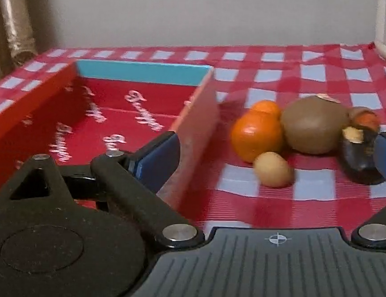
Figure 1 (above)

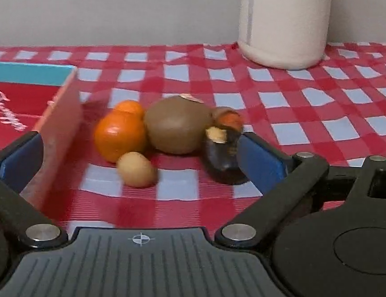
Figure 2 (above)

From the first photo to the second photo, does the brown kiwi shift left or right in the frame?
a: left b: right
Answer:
a
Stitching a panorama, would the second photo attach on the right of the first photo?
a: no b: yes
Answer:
b
